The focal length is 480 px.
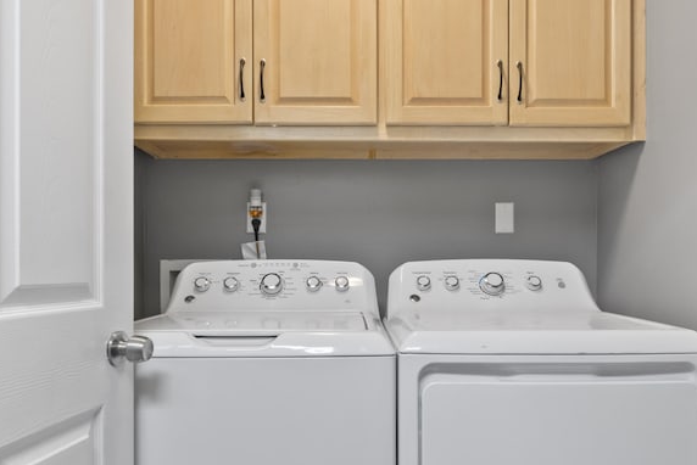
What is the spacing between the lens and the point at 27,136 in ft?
2.28

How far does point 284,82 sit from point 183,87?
275mm

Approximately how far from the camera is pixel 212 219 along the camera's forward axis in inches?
66.4

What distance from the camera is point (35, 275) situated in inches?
27.8

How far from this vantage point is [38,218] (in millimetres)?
713

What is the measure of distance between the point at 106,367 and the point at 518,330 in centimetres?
78

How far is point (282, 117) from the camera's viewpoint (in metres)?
1.32

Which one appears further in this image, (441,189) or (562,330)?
(441,189)

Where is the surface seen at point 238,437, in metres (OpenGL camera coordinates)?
(-0.21, -0.40, -0.93)

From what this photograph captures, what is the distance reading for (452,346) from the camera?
932 mm

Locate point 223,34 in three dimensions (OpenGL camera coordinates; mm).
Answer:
(-337, 534, -1307)

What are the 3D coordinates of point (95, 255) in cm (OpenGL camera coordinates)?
(-44, -4, -84)

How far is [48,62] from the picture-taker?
731 mm

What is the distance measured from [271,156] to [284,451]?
998mm

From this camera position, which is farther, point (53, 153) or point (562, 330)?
point (562, 330)

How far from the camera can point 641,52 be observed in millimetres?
1331

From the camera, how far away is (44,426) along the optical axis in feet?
2.34

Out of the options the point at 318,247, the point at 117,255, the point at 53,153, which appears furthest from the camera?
the point at 318,247

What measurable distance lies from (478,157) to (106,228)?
1195mm

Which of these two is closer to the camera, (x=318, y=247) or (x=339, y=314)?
(x=339, y=314)

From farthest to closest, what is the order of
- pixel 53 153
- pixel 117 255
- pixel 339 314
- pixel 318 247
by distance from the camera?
pixel 318 247 > pixel 339 314 > pixel 117 255 > pixel 53 153

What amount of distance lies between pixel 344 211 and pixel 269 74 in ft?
1.81

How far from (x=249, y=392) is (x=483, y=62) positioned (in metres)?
1.04
